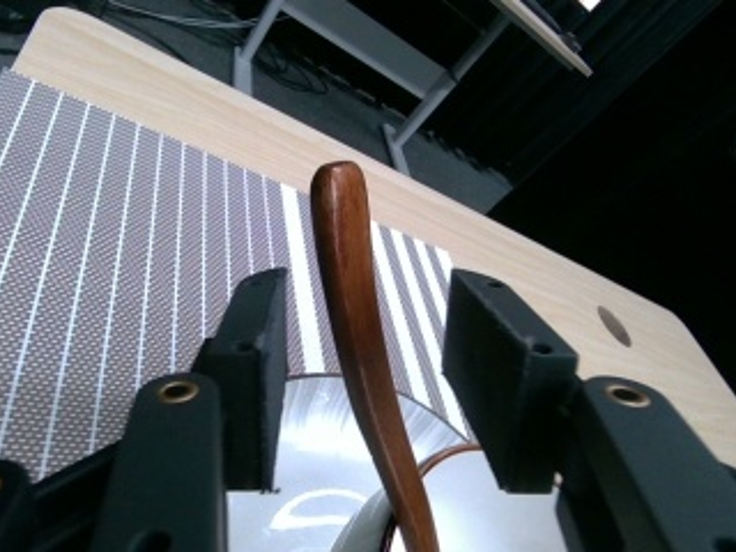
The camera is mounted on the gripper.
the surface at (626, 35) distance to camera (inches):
88.9
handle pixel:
(355, 334)
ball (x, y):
Not in this picture.
